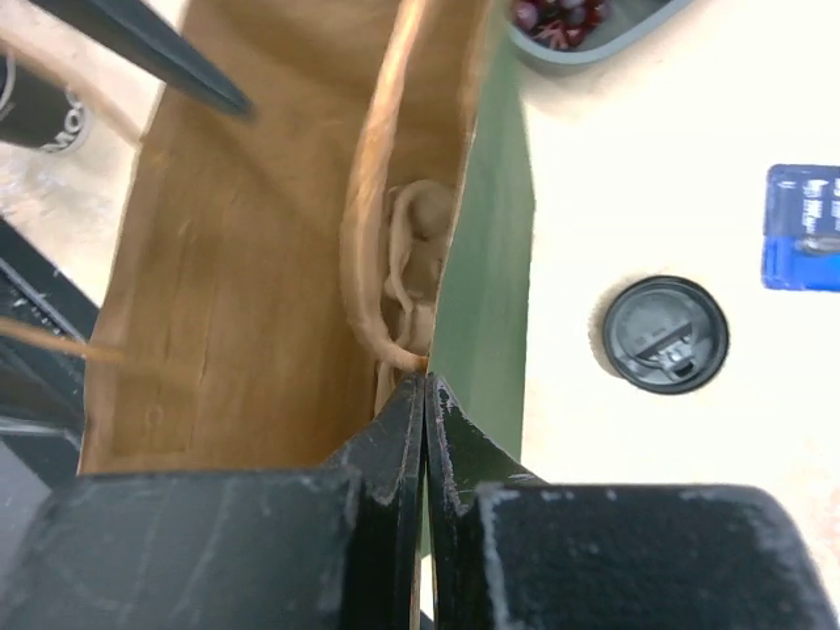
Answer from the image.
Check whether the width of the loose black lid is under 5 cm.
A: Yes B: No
B
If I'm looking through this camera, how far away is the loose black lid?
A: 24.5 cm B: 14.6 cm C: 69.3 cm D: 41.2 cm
D
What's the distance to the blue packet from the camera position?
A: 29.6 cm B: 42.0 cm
B
